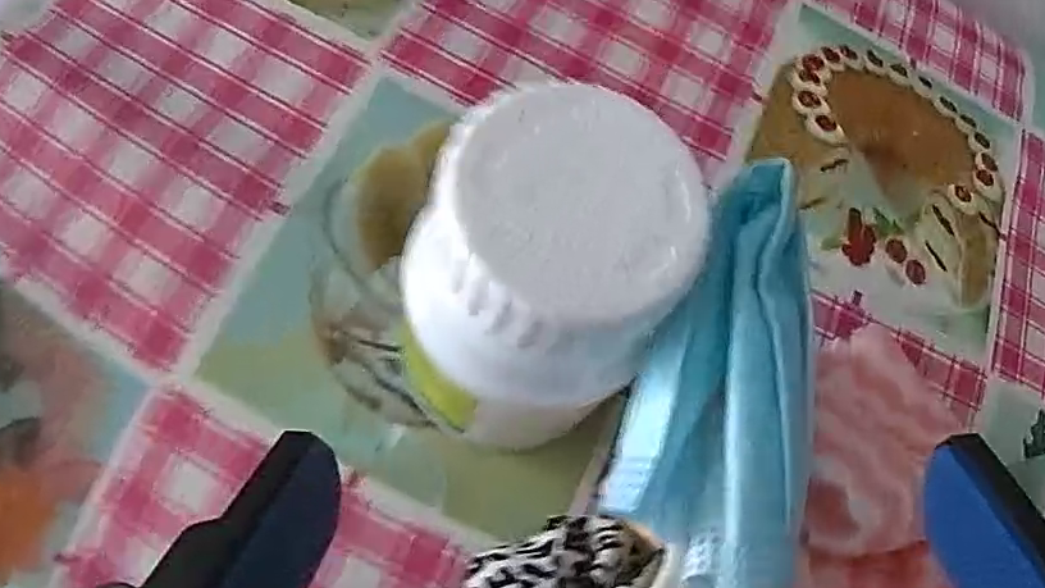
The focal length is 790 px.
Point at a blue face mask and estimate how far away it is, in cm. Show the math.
Pixel: (710, 465)
Edges: (640, 372), (812, 397)
Size in pixels = sqrt((812 - 640)^2 + (397 - 372)^2) = 174 px
Real size: about 3.3 cm
Depth = focal length * real size / size in pixels = 790 * 3.3 / 174 = 15.0 cm
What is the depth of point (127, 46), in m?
0.222
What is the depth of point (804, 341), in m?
0.151
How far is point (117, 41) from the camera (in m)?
0.221
